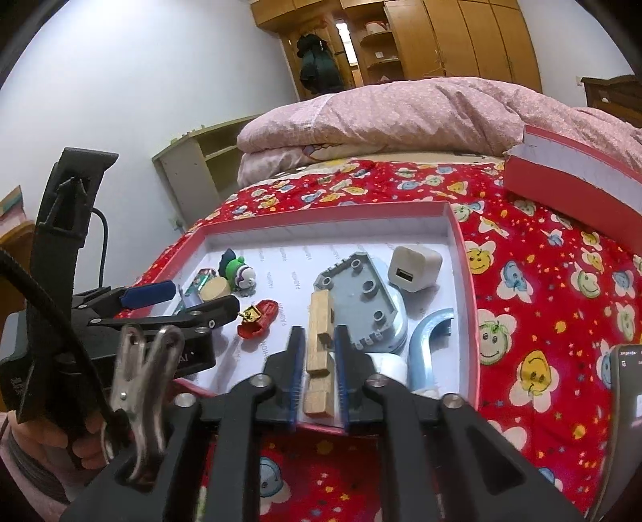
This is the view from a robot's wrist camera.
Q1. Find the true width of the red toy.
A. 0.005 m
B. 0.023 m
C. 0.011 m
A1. B. 0.023 m

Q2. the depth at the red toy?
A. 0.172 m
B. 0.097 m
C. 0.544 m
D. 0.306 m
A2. A. 0.172 m

